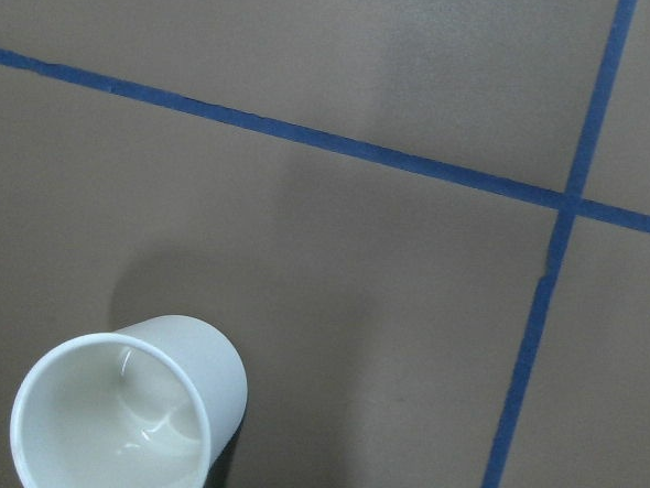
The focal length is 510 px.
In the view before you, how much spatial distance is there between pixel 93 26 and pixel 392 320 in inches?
10.34

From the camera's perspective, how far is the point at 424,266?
303mm

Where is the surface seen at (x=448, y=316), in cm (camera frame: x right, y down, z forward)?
(7.3, 4.3, 30.2)

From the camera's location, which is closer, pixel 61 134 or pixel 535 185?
pixel 535 185

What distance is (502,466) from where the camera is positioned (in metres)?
0.299

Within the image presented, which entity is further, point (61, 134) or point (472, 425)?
point (61, 134)

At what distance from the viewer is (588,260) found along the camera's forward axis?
29.3 centimetres

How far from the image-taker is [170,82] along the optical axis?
0.318 metres

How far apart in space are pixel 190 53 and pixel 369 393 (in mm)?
236

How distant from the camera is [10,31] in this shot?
12.92 inches

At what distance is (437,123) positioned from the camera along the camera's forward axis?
11.84 inches

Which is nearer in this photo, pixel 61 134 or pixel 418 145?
pixel 418 145

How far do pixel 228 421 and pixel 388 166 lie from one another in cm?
17.1

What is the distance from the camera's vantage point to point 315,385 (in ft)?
1.019

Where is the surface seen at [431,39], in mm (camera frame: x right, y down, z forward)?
(63, -122, 301)

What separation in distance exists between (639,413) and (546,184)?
0.142m

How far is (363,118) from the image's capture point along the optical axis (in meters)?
0.305

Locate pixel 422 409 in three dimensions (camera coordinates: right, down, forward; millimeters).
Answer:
(58, 99, 304)

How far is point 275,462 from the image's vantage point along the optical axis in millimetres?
314

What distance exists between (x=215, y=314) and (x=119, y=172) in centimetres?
10.8

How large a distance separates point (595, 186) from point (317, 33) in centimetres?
18.7
